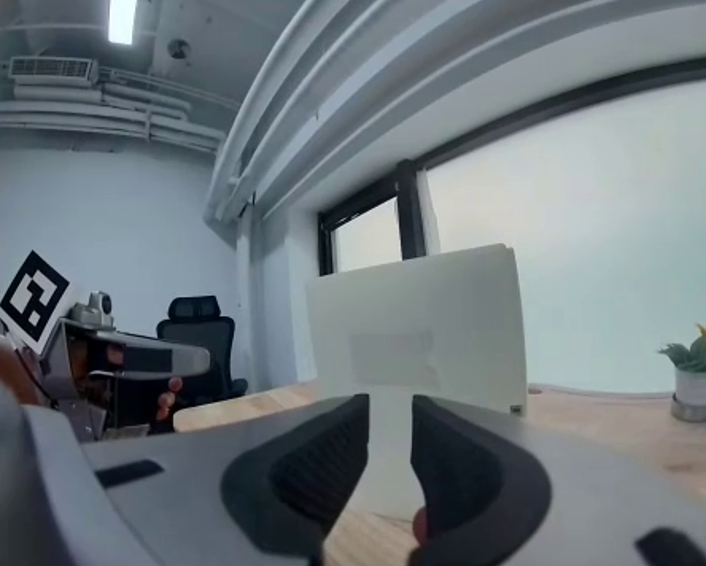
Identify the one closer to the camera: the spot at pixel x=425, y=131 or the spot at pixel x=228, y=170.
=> The spot at pixel x=425, y=131.
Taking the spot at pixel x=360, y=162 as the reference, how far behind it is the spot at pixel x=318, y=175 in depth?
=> 0.24 m.
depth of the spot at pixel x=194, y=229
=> 2.32 m.
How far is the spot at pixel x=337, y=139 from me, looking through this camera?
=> 1.33 m.
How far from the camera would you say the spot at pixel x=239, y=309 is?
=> 2.20 m.
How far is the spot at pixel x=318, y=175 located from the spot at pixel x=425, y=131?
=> 0.77 m.
